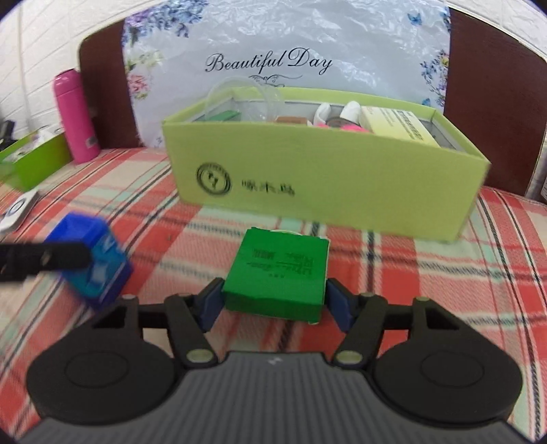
The green box near 278,272 lies at a distance from the pink bottle near 71,103 of about 0.50m.
Seen from the camera, the green box near 278,272 lies at a depth of 0.13m.
The green box near 278,272 is approximately 0.05m in width.
